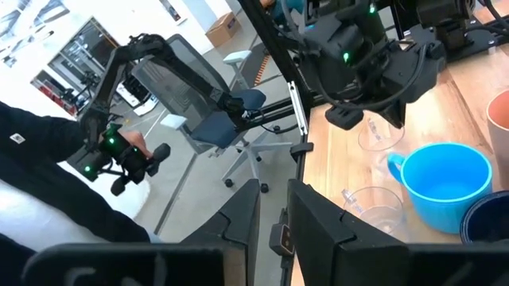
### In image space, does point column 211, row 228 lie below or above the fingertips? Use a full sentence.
In the photo, point column 211, row 228 is below the fingertips.

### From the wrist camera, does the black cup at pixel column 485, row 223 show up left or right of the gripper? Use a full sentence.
Aligning the TCP with the black cup at pixel column 485, row 223 requires a shift to the right.

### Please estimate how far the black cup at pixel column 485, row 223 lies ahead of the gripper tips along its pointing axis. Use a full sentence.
The forward distance from the fingertips along the gripper's axis to the black cup at pixel column 485, row 223 is 0.123 m.

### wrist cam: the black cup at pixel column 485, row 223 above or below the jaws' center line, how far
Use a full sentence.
In the eye-in-hand camera, the up/down gap between the gripper's aim and the black cup at pixel column 485, row 223 is 0.113 m down.

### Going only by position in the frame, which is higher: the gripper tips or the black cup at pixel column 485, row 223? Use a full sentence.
In the frame, the gripper tips appear higher than the black cup at pixel column 485, row 223.

